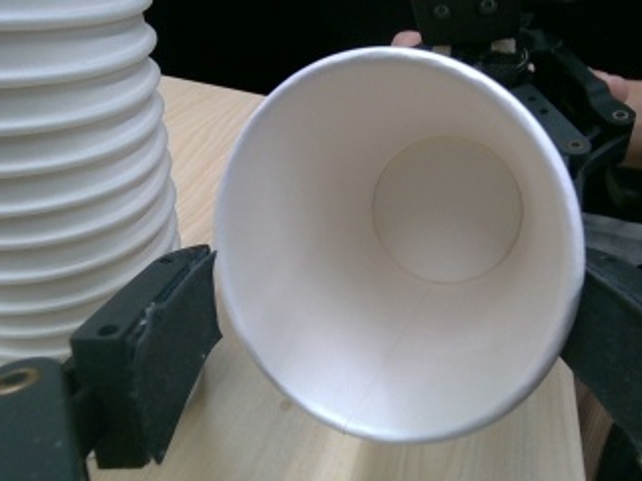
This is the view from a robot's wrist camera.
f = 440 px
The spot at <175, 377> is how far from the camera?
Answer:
7.8 centimeters.
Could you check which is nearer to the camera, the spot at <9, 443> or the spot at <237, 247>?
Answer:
The spot at <9, 443>.
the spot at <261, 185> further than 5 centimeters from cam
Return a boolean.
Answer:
True
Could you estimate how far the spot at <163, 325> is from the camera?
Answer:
7.2 centimeters.
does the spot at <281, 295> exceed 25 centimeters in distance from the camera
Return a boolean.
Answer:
False
